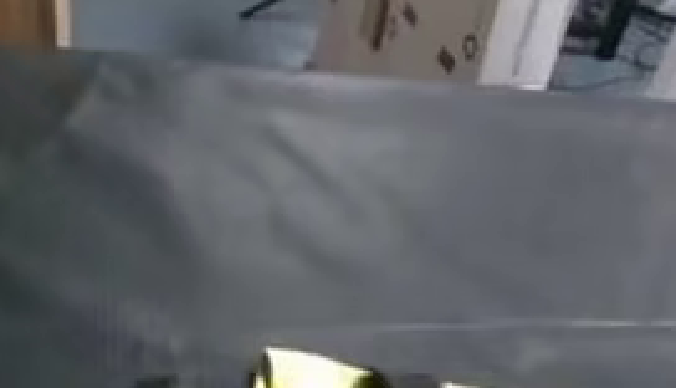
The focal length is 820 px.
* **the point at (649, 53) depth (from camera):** 2549 mm
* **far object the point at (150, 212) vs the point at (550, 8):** The point at (550, 8)
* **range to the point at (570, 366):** 263 mm
